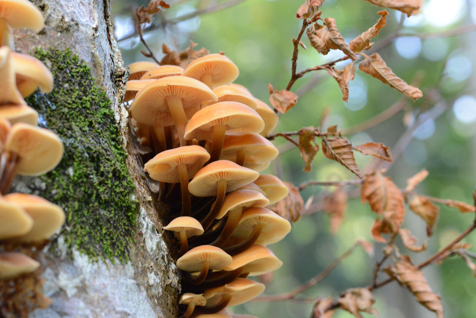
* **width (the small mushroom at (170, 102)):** 4.6 cm
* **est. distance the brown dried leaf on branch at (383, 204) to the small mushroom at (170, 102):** 16.9 cm
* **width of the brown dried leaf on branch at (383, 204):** 2.9 cm
